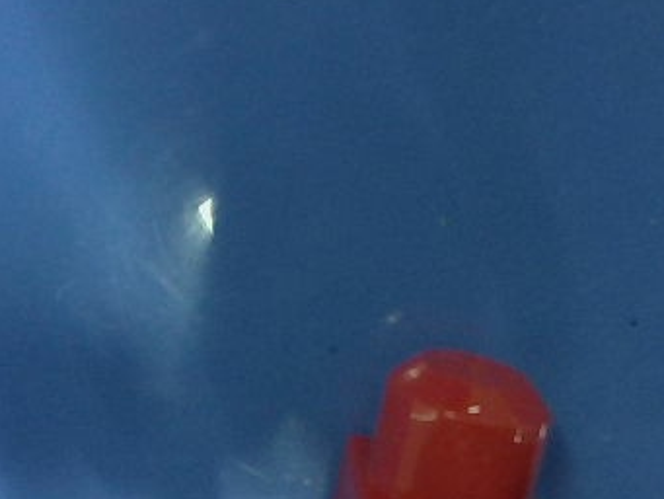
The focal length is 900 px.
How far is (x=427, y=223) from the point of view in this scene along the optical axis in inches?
6.11

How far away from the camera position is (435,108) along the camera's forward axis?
0.497ft

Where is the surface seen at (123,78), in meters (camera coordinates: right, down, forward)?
(-0.034, -0.028, 0.148)

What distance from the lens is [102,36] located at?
0.481 ft

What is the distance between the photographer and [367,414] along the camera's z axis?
0.161m

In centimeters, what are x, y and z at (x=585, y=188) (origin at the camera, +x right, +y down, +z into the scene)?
(4.4, -1.1, 15.6)

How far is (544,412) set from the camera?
0.462 ft

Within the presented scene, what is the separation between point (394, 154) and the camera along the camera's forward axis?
0.501 feet

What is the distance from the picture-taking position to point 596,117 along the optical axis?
153 millimetres

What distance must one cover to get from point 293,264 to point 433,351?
0.028 m

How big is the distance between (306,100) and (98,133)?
1.37 inches

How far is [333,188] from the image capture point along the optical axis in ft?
0.503

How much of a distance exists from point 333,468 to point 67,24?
89mm

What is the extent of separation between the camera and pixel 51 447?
0.160 meters

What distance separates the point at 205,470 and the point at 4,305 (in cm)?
4.5

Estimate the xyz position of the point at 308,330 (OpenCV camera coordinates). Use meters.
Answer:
(-0.004, 0.014, 0.158)

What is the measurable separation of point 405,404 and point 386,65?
5.6 cm

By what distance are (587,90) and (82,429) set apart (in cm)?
10.5
